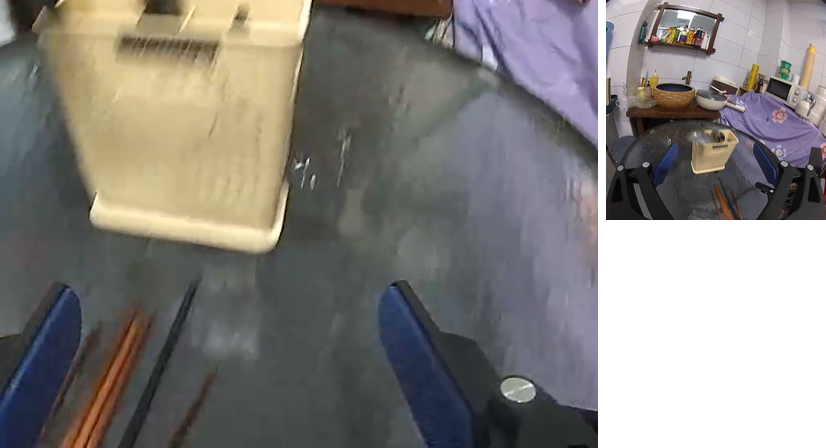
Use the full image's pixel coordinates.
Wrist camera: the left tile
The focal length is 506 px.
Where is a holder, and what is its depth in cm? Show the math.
Pixel: (184, 109)
Edges: (50, 78), (295, 109)
Size in pixels = sqrt((295 - 50)**2 + (109 - 78)**2) = 247 px
Real size ~ 14.2 cm
Distance = focal length * real size / size in pixels = 506 * 14.2 / 247 = 29.1 cm
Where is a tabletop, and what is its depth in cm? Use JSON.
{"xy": [394, 199], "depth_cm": 37.1}
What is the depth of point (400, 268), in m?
0.32
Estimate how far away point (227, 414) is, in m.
0.25
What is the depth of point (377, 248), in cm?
33.6
